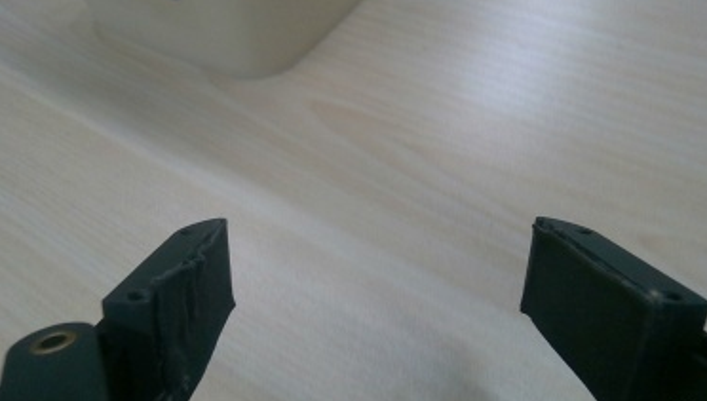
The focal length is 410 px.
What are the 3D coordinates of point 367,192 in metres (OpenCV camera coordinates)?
(0.006, -0.003, 0.167)

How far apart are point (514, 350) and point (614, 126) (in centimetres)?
11.8

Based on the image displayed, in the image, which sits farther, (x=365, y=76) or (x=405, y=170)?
(x=365, y=76)

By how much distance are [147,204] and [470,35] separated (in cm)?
18.4

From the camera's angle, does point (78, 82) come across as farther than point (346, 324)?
Yes

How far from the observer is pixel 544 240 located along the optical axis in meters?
0.090

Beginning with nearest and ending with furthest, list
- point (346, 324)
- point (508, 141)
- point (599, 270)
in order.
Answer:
point (599, 270)
point (346, 324)
point (508, 141)

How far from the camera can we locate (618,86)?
203 mm

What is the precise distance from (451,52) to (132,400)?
208 mm

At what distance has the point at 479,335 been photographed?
134 mm

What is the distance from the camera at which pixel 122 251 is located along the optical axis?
151 mm

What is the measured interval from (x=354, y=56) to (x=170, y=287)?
0.580 ft

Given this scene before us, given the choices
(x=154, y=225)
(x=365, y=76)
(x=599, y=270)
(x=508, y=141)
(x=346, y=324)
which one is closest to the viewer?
(x=599, y=270)

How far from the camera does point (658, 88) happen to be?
0.665 feet

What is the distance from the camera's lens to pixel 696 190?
168 mm

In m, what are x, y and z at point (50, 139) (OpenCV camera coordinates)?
(-0.140, -0.028, 0.185)

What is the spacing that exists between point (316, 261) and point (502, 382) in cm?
7.2

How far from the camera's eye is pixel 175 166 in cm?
17.5

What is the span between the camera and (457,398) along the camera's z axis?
0.123 meters

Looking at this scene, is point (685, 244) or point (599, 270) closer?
point (599, 270)

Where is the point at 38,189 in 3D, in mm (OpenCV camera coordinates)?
(-133, -5, 169)

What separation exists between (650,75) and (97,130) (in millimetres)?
267

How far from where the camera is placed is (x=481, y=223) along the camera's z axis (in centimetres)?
15.9
